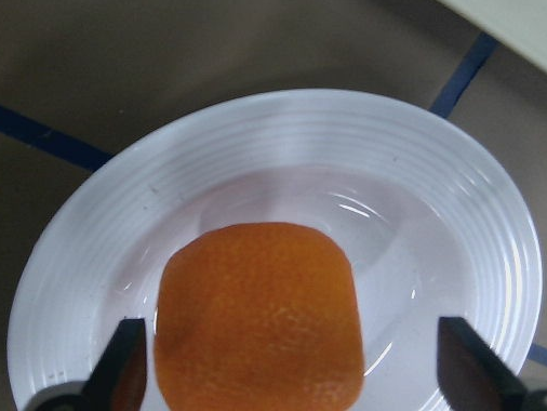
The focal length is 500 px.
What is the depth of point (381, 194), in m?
0.202
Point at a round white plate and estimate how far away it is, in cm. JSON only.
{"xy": [426, 215], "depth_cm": 20.7}
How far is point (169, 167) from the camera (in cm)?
17.3
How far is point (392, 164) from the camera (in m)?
0.191
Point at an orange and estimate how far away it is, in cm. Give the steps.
Pixel: (258, 323)
Endpoints: (157, 316), (358, 316)
Size in pixels = 358 - 157 = 201 px
Physical size ≈ 6.6 cm
Distance = focal length × physical size / size in pixels = 500 × 6.6 / 201 = 16.4 cm
